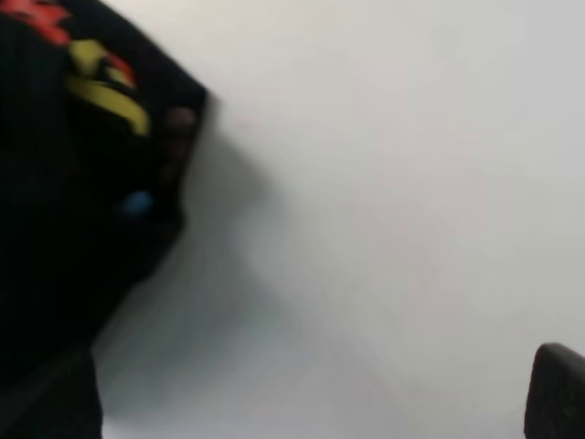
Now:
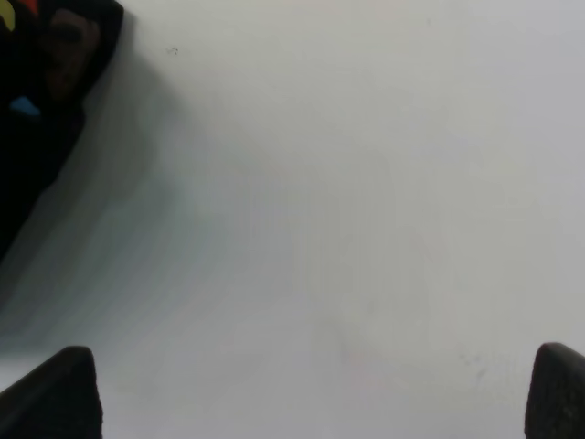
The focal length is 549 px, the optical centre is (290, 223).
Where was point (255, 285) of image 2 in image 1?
[310, 349]
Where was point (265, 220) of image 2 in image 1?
[322, 286]
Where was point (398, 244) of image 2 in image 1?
[455, 314]
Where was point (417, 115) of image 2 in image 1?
[472, 190]
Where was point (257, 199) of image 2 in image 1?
[314, 265]
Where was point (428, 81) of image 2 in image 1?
[483, 158]
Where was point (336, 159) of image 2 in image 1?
[393, 229]
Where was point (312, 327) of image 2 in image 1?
[367, 394]
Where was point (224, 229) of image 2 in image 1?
[281, 292]
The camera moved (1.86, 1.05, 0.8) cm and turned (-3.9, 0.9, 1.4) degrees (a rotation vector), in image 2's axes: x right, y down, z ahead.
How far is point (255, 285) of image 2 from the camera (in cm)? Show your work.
Same point in image 1: (310, 349)
Lens distortion: small
With the camera's turn undone = (310, 349) rotated by (3.9, -0.9, -1.4) degrees = (304, 310)
Disparity in x = 304 - 255 = 49 px
Pixels from centre = 304 - 290 = 14 px
Depth = (focal length * move right - pixels from centre * move ahead) / disparity = (549 * 1.86 - 14 * 0.8) / 49 = (1021.14 - 11.2) / 49 = 1009.94 / 49 = 20.6 cm
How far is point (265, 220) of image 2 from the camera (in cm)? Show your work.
Same point in image 1: (322, 286)
Lens distortion: small
With the camera's turn undone = (322, 286) rotated by (3.9, -0.9, -1.4) degrees = (314, 248)
Disparity in x = 314 - 265 = 49 px
Pixels from centre = 314 - 290 = 24 px
Depth = (focal length * move right - pixels from centre * move ahead) / disparity = (549 * 1.86 - 24 * 0.8) / 49 = (1021.14 - 19.2) / 49 = 1001.94 / 49 = 20.4 cm
